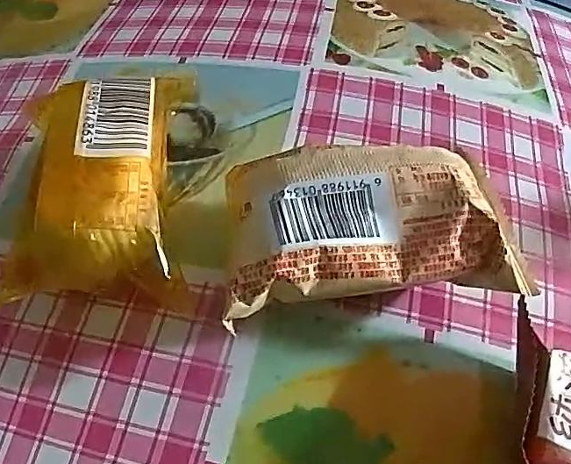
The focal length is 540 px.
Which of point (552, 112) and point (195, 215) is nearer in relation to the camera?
point (195, 215)

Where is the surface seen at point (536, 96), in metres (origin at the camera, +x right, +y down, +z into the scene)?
(0.127, -0.075, 0.246)

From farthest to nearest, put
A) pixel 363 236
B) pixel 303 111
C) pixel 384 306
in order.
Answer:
pixel 303 111
pixel 384 306
pixel 363 236

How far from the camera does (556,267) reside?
0.620 feet

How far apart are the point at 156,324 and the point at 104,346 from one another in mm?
19

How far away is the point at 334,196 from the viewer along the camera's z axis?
0.519 feet

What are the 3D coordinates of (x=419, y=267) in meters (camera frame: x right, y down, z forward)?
(0.039, 0.009, 0.154)

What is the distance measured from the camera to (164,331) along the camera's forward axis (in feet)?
0.56

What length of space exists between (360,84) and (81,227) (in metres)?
0.15

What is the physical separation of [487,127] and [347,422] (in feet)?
0.49

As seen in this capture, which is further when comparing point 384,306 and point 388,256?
point 384,306

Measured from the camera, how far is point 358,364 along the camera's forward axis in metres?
0.17

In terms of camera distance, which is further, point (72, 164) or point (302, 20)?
point (302, 20)

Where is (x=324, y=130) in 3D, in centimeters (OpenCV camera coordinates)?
(1.8, -4.4, 22.7)

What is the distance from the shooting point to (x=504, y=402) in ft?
0.52

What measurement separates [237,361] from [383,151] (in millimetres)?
81

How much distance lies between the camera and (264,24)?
276 mm

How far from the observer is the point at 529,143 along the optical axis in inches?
8.97

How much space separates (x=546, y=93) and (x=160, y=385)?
23.3cm

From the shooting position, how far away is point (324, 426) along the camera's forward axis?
0.15 m

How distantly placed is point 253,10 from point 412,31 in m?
0.09

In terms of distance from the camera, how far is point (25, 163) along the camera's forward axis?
222mm

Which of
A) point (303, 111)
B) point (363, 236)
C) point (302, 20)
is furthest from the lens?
point (302, 20)
